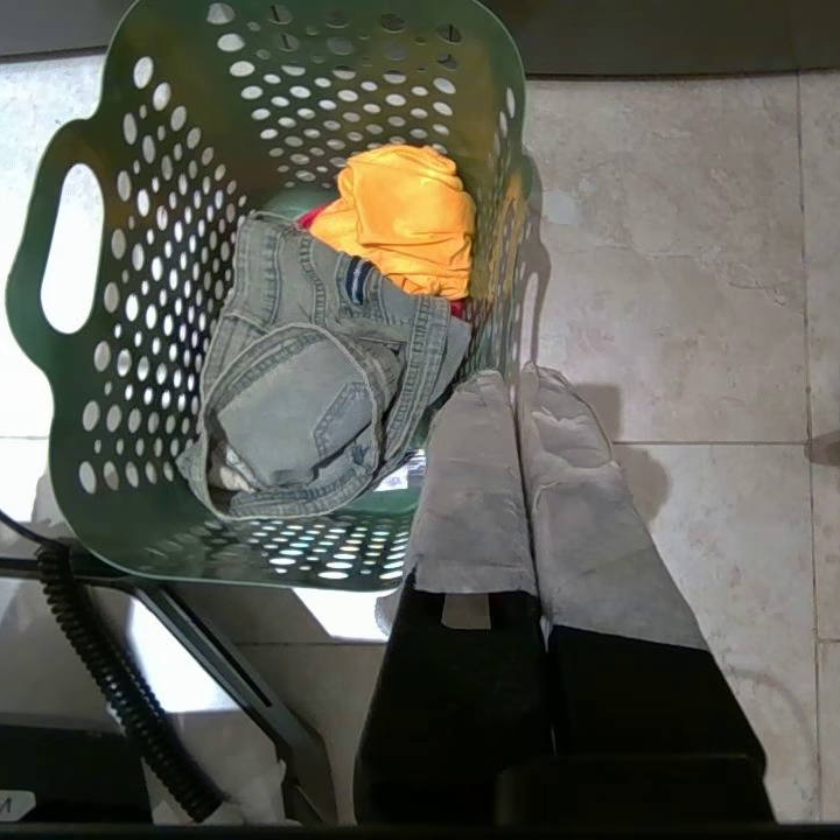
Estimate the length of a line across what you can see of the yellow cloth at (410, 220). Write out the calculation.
Actual size ≈ 11.1 cm
Edges: (381, 271), (448, 158)
Size in pixels = √((448 - 381)² + (271 - 158)²) = 131 px
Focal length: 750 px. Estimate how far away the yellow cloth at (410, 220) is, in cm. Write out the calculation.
Distance = focal length × actual size / size in pixels = 750 × 11.1 / 131 = 63.5 cm
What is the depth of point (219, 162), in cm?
63.8
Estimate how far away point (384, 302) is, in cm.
63.9
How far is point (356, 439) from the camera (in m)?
0.662
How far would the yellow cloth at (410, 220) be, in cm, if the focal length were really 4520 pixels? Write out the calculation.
Distance = focal length × actual size / size in pixels = 4520 × 11.1 / 131 = 383.0 cm
